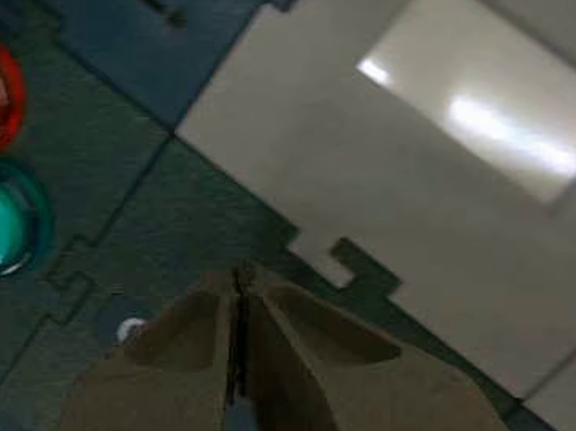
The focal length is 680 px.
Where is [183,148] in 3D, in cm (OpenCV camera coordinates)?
(-2.5, -1.6, 16.0)

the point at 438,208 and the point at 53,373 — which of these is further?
the point at 53,373

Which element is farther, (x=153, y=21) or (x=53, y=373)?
(x=53, y=373)

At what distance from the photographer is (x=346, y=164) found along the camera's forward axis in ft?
0.510

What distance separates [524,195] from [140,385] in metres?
0.101

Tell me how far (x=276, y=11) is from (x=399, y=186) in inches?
1.87

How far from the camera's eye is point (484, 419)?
0.080 meters

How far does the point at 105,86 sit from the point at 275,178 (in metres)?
0.047

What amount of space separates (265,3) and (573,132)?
0.070 m

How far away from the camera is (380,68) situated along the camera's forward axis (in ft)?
0.489

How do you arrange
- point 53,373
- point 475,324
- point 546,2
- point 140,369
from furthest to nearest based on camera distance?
point 53,373 > point 475,324 > point 546,2 > point 140,369

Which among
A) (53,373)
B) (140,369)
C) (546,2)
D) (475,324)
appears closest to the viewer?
(140,369)

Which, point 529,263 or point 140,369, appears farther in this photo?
point 529,263

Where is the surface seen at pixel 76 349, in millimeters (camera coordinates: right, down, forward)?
(-57, 36, 180)

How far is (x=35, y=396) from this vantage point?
0.187 metres

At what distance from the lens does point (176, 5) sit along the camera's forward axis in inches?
5.94

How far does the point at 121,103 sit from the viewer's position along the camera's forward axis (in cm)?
15.9

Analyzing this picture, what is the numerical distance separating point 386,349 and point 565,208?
0.073m

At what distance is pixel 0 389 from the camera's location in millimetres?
189

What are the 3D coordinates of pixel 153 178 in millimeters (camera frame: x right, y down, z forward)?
(-33, -9, 163)

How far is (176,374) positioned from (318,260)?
8.1 cm

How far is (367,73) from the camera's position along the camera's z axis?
150 mm

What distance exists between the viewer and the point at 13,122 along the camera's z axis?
0.537ft
